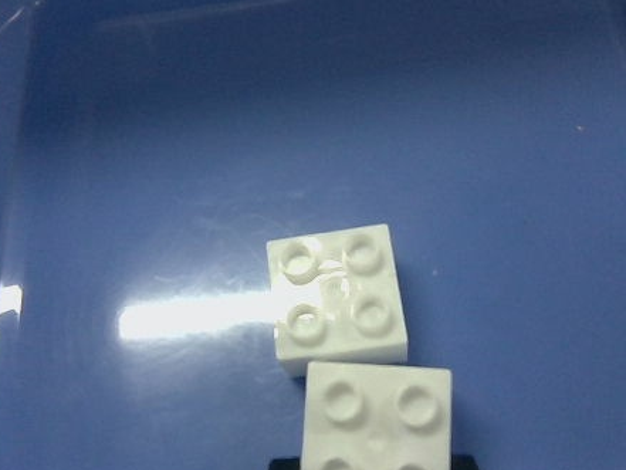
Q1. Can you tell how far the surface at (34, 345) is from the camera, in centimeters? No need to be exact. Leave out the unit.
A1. 19

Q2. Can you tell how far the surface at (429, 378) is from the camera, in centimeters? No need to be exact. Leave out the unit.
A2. 15

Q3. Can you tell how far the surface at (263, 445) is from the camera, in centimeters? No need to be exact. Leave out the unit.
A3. 17

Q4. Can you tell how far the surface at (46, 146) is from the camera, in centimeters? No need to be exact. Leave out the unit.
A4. 22

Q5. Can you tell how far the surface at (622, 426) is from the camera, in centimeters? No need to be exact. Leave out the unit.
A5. 16

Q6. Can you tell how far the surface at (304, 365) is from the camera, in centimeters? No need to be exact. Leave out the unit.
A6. 16

